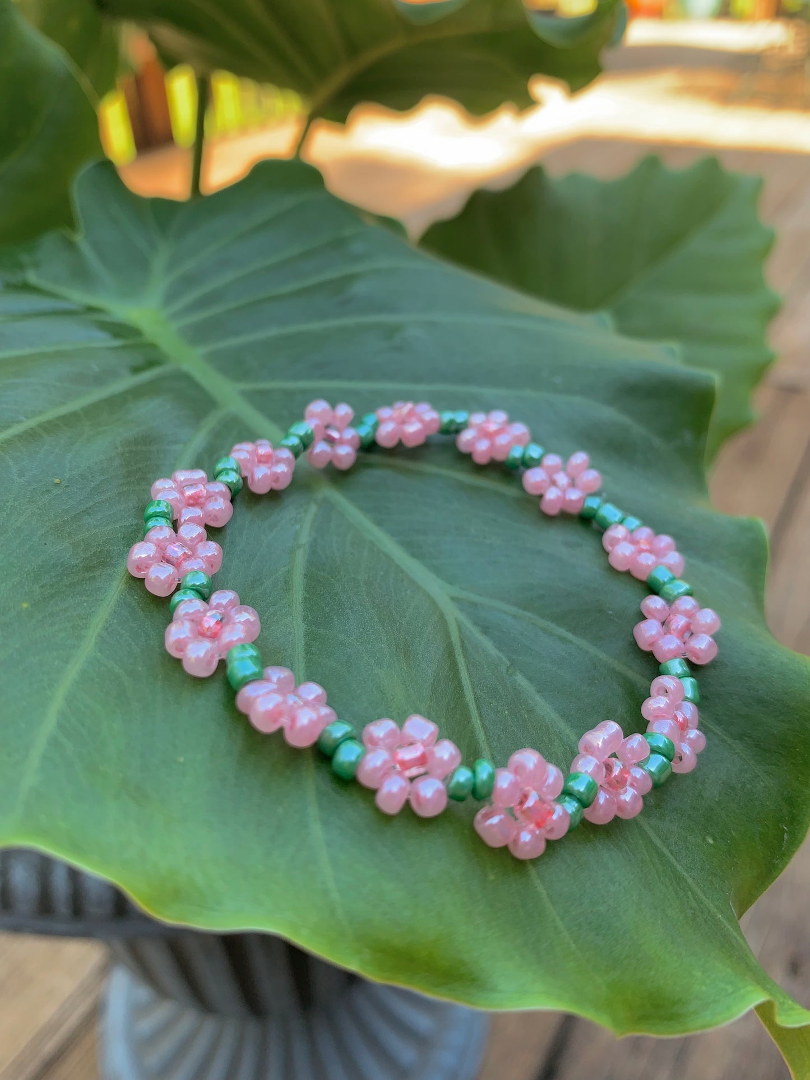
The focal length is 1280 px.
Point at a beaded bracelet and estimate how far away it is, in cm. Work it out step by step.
Position in the image: (416, 742)
Opposite edges: (148, 509), (701, 746)
Span in the image = √((701 − 148)² + (746 − 509)²) = 602 px
Actual span ≈ 6.5 cm
Distance from the camera = focal length × actual span ÷ span in the image = 1280 × 6.5 ÷ 602 = 13.8 cm
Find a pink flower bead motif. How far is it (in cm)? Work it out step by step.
Position in the image: (524, 807)
Opposite edges: (512, 853), (539, 754)
Span in the image = √((539 − 512)² + (853 − 754)²) = 103 px
Actual span ≈ 1.1 cm
Distance from the camera = focal length × actual span ÷ span in the image = 1280 × 1.1 ÷ 103 = 13.7 cm
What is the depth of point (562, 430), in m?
0.171
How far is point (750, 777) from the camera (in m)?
0.139
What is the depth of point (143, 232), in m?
0.192
